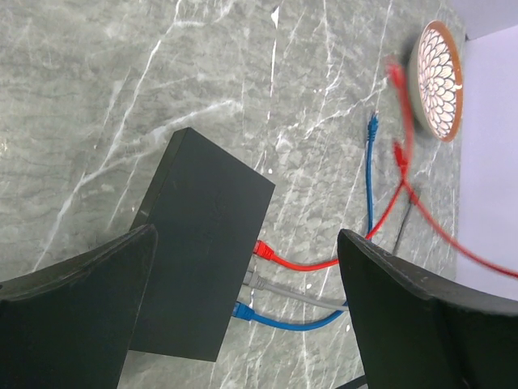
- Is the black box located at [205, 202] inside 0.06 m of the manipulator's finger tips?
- No.
